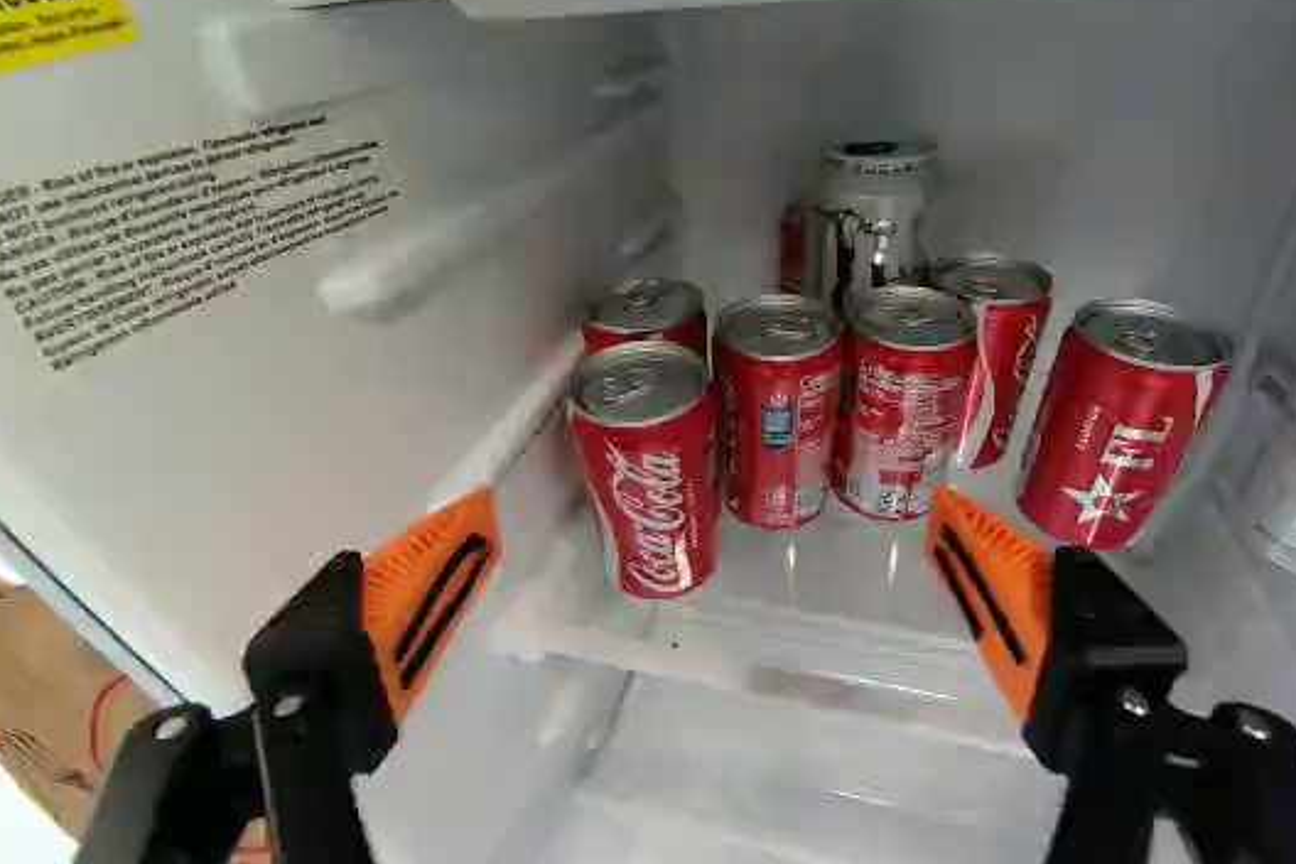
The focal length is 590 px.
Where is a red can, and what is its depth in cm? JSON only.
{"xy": [1137, 374], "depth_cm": 22.0}
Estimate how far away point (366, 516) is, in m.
0.175
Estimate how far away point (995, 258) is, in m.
0.291
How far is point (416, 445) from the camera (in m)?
0.191
